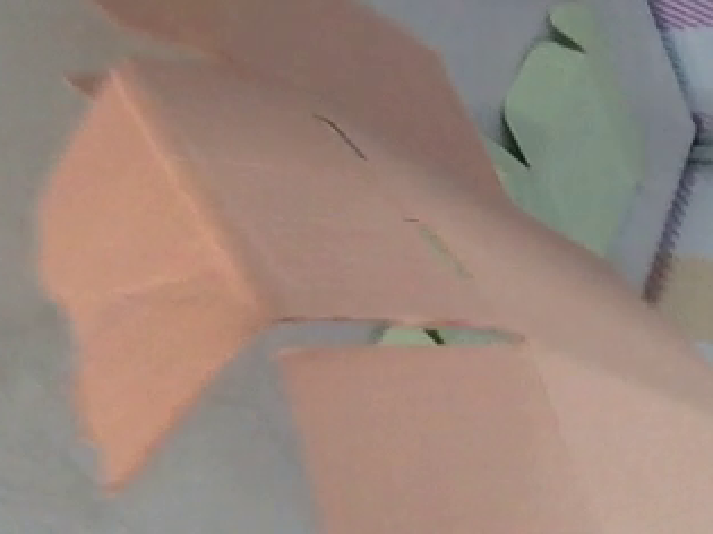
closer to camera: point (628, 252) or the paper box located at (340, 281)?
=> The paper box located at (340, 281)
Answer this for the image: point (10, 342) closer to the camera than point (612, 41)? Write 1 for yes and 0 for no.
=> 1
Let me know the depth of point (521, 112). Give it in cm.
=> 58.0 cm
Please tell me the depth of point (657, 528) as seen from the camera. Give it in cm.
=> 15.6 cm
